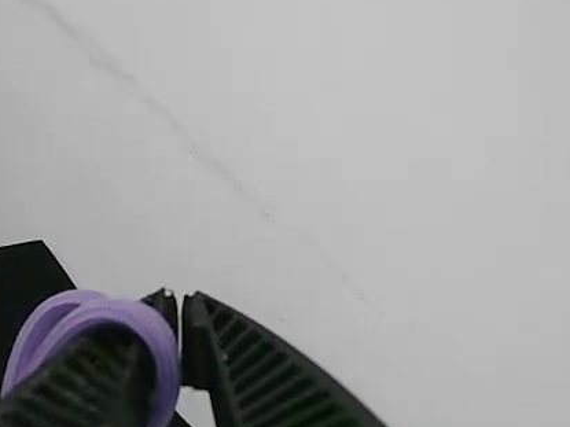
**Question:** Find the real distance, not the image one, between the point at <301, 279> and the point at <381, 342>.
**Answer:** 78 mm

**Question:** If you stretched a string from the point at <291, 278> straight to the point at <455, 243>, how long would it be?
**Answer:** 134 mm

**Question:** What distance separates the point at <301, 279> from the camera?
**Answer:** 509 mm

